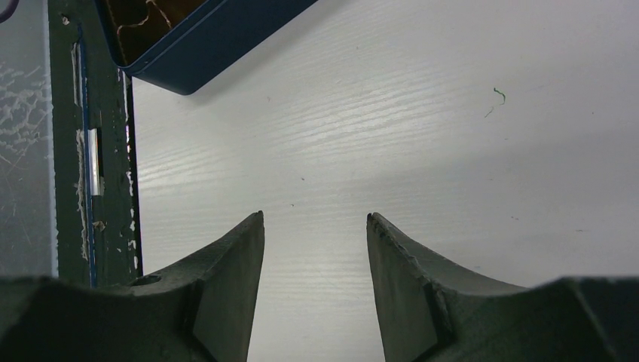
- In this view, are the fingertips located to the right of the dark blue gridded box at 178,39?
- yep
- The brown insert at 145,19 to the left of the fingertips?
- yep
